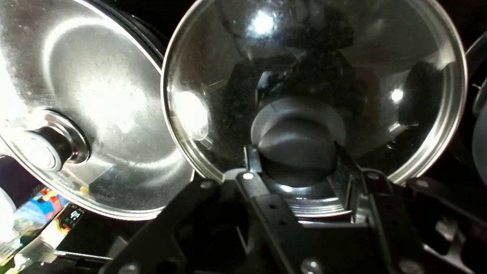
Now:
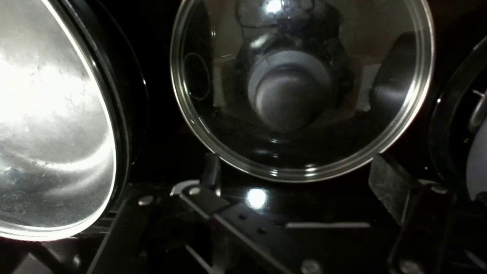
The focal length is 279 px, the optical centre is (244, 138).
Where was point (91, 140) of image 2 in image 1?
[169, 145]
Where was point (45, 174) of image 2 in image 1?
[135, 171]
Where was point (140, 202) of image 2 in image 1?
on the gripper
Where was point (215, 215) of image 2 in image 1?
on the gripper
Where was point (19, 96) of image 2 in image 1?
[117, 115]
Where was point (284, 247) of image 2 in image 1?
on the gripper
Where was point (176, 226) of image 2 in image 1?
on the gripper
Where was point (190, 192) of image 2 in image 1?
on the gripper
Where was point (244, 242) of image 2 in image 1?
on the gripper
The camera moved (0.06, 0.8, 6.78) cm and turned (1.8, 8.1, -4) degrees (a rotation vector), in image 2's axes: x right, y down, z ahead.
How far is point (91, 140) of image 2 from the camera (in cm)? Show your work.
Same point in image 1: (169, 145)
Lens distortion: small
Corrected for the turn = (169, 145) rotated by (-1.8, -8.1, 4) degrees = (124, 147)
Disparity in x = 124 - 91 = 33 px
Pixels from centre = 124 - 244 = -120 px
Depth = (focal length * move right - pixels from centre * move ahead) / disparity = (279 * 0.06 - (-120) * 6.78) / 33 = (16.74 - (-813.6)) / 33 = 830.34 / 33 = 25.2 cm
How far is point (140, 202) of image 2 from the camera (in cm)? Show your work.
Same point in image 1: it moves with the camera, so can't triangulate
Estimated depth ~ 10.5 cm
